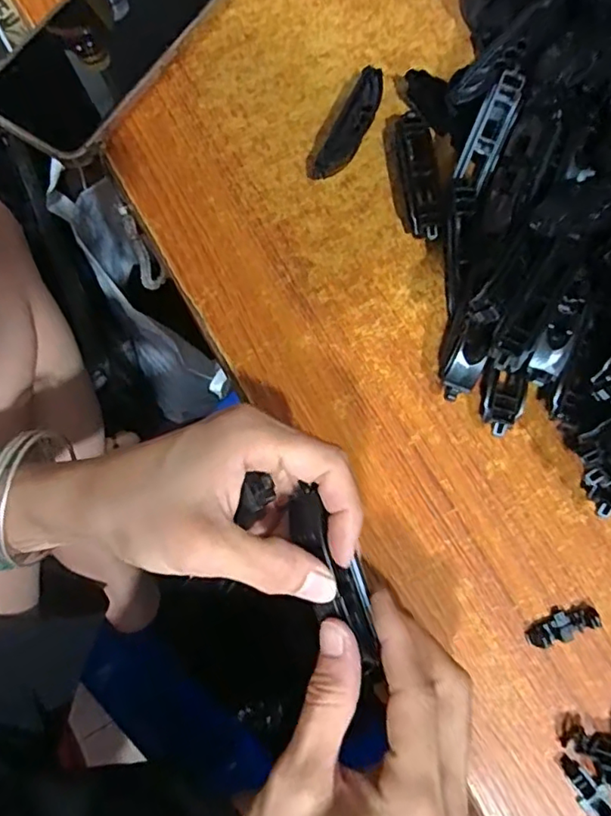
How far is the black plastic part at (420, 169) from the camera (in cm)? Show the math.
Edge pixels: (408, 112), (428, 242)
Actual span ≈ 7.6 cm
Span in the image = √((428 − 408)² + (242 − 112)²) = 132 px
Focal length ≈ 570 px
Distance = focal length × actual span / span in the image = 570 × 7.6 / 132 = 32.8 cm
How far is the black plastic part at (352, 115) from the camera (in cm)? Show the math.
Edge pixels: (381, 69), (322, 178)
Actual span ≈ 7.4 cm
Span in the image = √((381 − 322)² + (178 − 69)²) = 124 px
Distance = focal length × actual span / span in the image = 570 × 7.4 / 124 = 34.0 cm
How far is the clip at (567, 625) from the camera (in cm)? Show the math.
Edge pixels: (526, 639), (595, 608)
Actual span ≈ 3.6 cm
Span in the image = √((595 − 526)² + (639 − 608)²) = 76 px
Distance = focal length × actual span / span in the image = 570 × 3.6 / 76 = 27.0 cm
